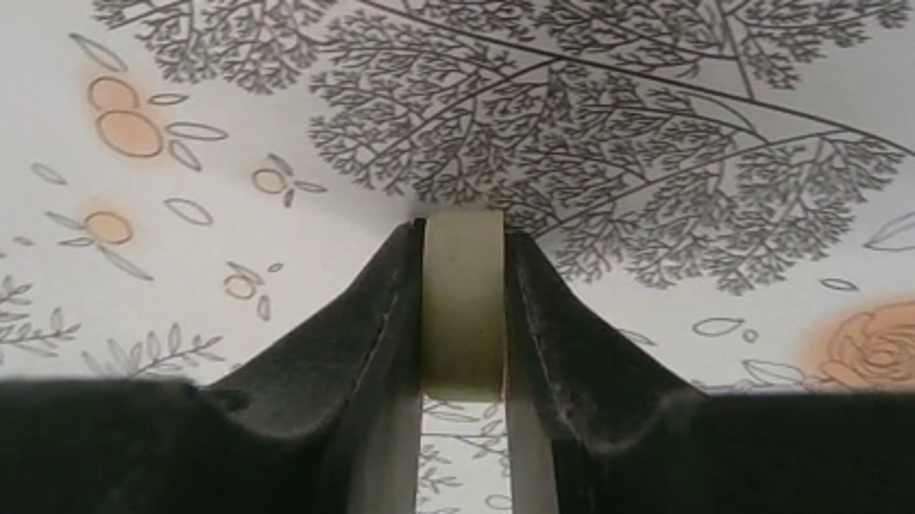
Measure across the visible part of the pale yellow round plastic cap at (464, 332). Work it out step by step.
Physical span ≈ 3.0 cm
Endpoints: (464, 212), (464, 401)
Span in the image = 401 - 212 = 189 px
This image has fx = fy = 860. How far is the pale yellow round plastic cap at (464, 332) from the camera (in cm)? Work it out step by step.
Distance from the camera = focal length * physical span / span in the image = 860 * 3.0 / 189 = 13.7 cm
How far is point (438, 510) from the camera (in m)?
0.201
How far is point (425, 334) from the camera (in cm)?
13.2
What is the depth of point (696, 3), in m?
0.119
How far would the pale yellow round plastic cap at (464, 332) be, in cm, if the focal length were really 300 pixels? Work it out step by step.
Distance from the camera = focal length * physical span / span in the image = 300 * 3.0 / 189 = 4.8 cm
